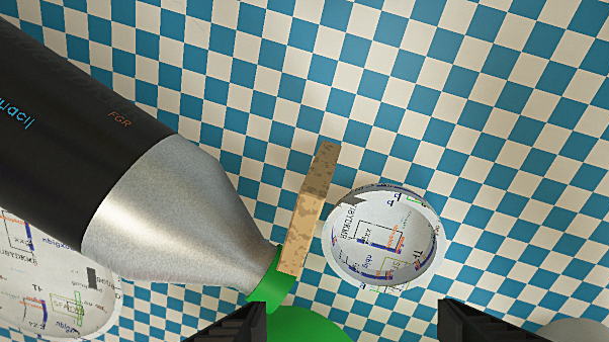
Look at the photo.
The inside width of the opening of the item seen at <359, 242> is 5.2 cm.
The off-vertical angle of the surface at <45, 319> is 73 deg.
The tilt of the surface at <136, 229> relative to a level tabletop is 23 deg.
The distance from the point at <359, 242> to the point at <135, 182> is 11.0 cm.
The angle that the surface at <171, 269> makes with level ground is 26 deg.
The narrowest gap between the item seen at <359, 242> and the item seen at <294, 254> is 0.4 cm.
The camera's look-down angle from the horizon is 63 deg.
